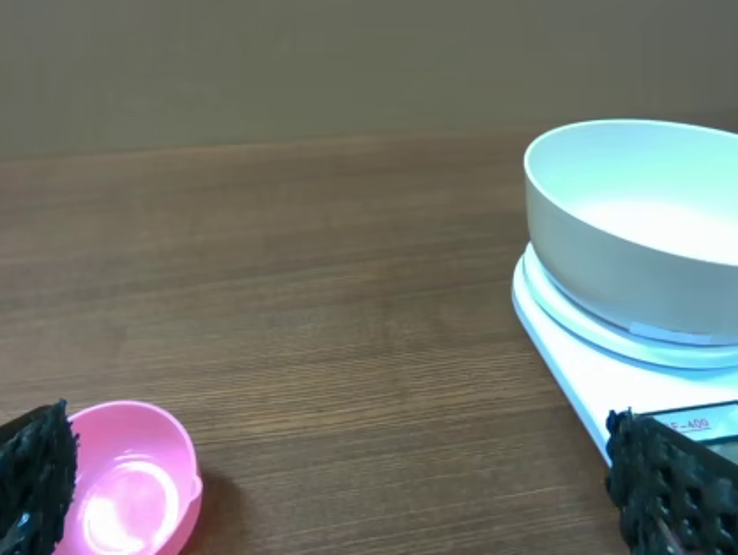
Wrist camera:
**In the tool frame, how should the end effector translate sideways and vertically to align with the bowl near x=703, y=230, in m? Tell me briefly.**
Move the gripper 0.219 metres right and 0.080 metres down.

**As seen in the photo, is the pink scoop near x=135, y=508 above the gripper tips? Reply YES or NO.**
NO.

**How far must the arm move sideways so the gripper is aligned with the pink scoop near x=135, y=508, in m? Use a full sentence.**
I need to move sideways to line up with the pink scoop near x=135, y=508, and the move is 0.093 metres left.

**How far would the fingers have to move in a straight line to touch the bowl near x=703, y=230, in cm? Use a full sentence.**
From the fingertips, the distance to the bowl near x=703, y=230 comes to 34.4 centimetres.

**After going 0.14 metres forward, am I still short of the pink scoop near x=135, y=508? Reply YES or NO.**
NO

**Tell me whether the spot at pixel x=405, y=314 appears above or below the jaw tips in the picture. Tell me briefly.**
In the picture, the spot at pixel x=405, y=314 is above the jaw tips.

